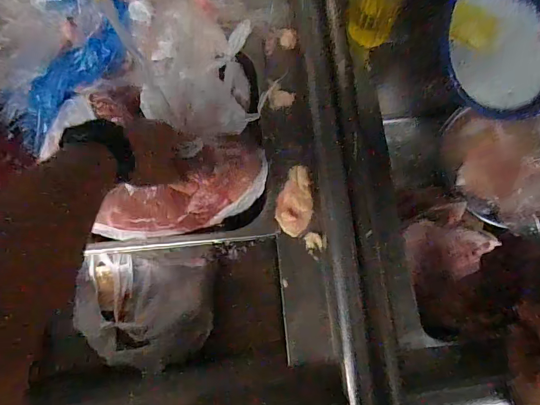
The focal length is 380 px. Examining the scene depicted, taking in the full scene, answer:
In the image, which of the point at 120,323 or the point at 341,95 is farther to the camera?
the point at 120,323

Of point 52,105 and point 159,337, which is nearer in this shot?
point 52,105

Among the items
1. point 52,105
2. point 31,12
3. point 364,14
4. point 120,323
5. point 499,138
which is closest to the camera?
point 31,12

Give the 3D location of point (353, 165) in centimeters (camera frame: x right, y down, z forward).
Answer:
(12.1, -5.3, 53.5)

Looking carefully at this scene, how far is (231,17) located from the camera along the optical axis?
1.965ft

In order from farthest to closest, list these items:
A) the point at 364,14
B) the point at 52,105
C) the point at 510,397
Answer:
the point at 364,14 → the point at 52,105 → the point at 510,397

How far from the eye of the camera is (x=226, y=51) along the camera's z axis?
60.3 cm

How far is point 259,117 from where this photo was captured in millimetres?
596

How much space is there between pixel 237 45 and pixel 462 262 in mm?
552

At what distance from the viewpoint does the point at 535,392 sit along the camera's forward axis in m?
0.420

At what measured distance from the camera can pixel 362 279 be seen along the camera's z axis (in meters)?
0.485

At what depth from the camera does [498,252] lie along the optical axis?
796mm

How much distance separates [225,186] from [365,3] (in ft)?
1.331

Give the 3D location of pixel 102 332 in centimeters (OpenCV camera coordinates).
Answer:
(-29.8, 23.2, 69.5)

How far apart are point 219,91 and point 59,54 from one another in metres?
0.219

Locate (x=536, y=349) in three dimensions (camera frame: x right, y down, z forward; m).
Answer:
(0.319, 0.176, 0.431)

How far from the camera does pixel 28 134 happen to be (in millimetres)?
579

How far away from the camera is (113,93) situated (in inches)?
21.97

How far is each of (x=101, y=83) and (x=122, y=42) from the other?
0.212 ft

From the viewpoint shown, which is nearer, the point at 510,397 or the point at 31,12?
the point at 510,397

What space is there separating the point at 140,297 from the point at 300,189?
1.269 ft

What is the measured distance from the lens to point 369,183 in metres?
0.540

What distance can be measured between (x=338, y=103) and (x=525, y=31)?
0.341 metres
